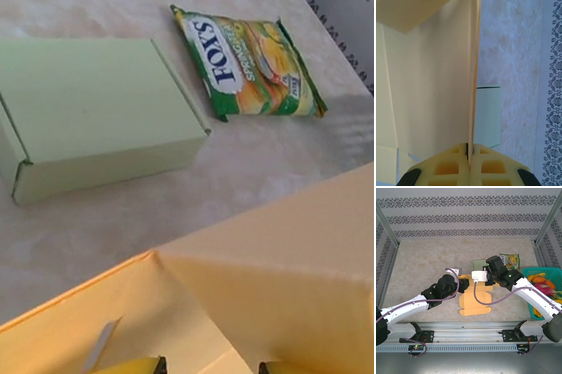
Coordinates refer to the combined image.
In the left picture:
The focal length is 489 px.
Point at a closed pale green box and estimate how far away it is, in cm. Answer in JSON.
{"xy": [83, 114], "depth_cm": 32.8}
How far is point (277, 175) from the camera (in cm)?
46.1
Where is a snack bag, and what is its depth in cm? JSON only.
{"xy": [250, 62], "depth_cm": 48.8}
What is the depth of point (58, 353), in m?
0.08
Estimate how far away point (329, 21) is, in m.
0.77
